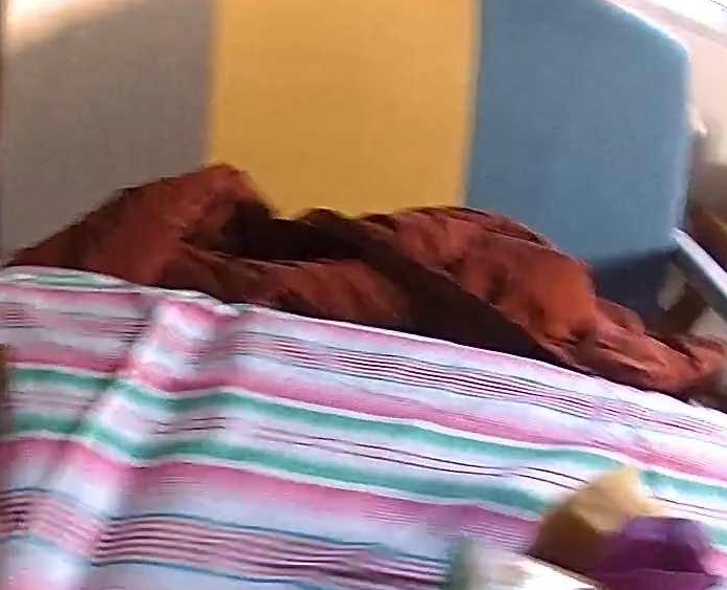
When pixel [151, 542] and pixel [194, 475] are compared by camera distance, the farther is pixel [194, 475].
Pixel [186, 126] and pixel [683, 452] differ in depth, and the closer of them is pixel [683, 452].
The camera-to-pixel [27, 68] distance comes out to 93 centimeters.
